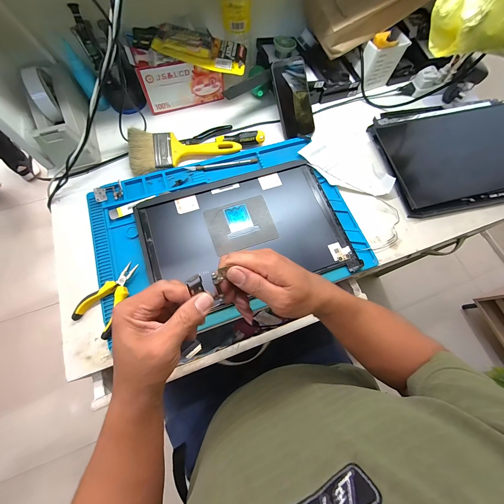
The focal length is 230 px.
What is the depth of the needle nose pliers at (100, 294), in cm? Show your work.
Edges: (138, 264), (103, 340)
True size across the view ≈ 13.3 cm
Apparent size = √((138 − 103)² + (340 − 264)²) = 84 px
Distance from the camera = focal length × true size / apparent size = 230 × 13.3 / 84 = 36.4 cm
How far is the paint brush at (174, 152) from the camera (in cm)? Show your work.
Edges: (131, 171), (240, 144)
True size across the view ≈ 23.0 cm
Apparent size = √((240 − 131)² + (171 − 144)²) = 112 px
Distance from the camera = focal length × true size / apparent size = 230 × 23.0 / 112 = 47.2 cm
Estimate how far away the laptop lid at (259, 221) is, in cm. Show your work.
Edges: (144, 258), (336, 214)
True size across the view ≈ 36.4 cm
Apparent size = √((336 − 144)² + (258 − 214)²) = 197 px
Distance from the camera = focal length × true size / apparent size = 230 × 36.4 / 197 = 42.5 cm
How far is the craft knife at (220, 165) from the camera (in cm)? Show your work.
Edges: (187, 170), (258, 160)
True size across the view ≈ 14.8 cm
Apparent size = √((258 − 187)² + (170 − 160)²) = 72 px
Distance from the camera = focal length × true size / apparent size = 230 × 14.8 / 72 = 47.3 cm
